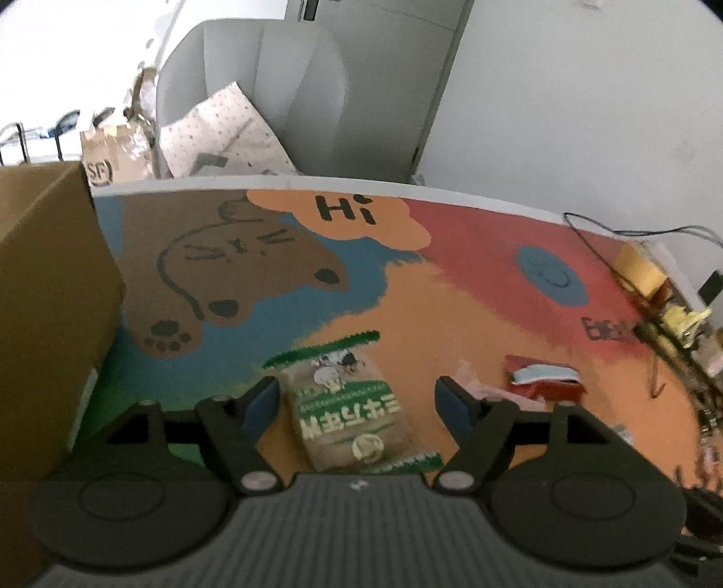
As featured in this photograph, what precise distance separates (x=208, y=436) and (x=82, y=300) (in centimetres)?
9.0

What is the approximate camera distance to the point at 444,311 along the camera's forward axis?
23.1 cm

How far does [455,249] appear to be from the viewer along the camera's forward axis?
0.952ft

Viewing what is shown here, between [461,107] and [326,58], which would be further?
[461,107]

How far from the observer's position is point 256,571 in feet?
0.117

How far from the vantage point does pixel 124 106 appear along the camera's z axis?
104.5 centimetres

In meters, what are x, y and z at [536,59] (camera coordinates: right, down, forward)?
(0.659, -0.897, 0.866)

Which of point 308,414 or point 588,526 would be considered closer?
point 588,526

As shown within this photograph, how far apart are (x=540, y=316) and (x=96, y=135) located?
1679 millimetres

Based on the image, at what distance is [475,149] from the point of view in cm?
131.9

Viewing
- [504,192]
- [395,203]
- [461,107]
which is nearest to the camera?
[395,203]

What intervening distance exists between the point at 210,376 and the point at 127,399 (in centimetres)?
4.8

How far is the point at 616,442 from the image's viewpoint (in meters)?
0.062

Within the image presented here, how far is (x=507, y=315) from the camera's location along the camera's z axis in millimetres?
245

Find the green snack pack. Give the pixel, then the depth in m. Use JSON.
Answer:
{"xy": [357, 412], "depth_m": 0.141}

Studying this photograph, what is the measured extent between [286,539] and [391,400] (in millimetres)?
107

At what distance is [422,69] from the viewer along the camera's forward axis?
141.3 cm

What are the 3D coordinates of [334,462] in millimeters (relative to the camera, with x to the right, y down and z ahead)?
(-10, 64, 125)
